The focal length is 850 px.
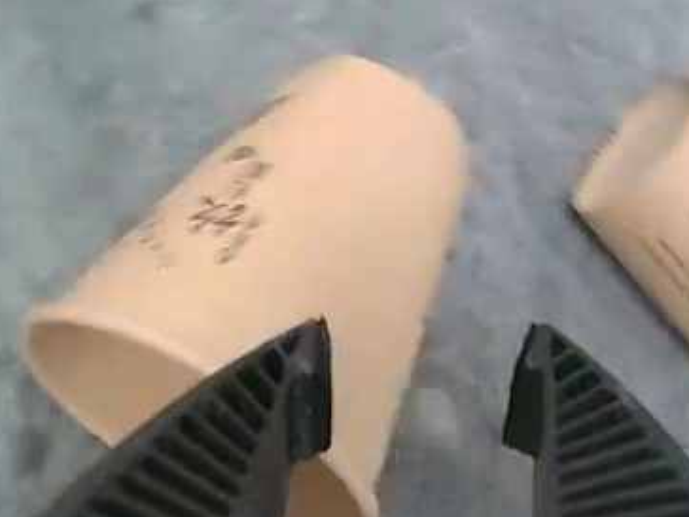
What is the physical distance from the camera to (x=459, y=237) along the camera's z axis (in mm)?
249

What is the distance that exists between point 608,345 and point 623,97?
3.46 inches

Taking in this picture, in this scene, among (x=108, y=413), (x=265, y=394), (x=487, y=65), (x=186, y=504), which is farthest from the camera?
(x=487, y=65)

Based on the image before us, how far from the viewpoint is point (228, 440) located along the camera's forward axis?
106 millimetres

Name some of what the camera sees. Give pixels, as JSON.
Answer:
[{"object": "tan paper cup", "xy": [284, 207]}]

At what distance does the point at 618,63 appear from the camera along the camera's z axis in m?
0.29

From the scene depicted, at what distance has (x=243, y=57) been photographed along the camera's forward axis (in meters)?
0.23

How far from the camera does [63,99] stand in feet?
0.66

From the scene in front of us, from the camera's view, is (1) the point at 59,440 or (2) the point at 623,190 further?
(2) the point at 623,190

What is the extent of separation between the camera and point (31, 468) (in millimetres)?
187

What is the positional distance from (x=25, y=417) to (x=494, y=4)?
0.18m

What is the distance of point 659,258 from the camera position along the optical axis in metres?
0.24

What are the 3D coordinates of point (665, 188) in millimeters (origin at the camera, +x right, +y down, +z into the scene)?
(88, -19, 229)

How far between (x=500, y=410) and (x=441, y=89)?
96 millimetres

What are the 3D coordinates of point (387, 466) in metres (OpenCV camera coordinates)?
(0.011, 0.055, 0.228)

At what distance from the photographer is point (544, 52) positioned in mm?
277

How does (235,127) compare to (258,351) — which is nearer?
(258,351)

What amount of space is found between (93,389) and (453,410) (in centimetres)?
9.9
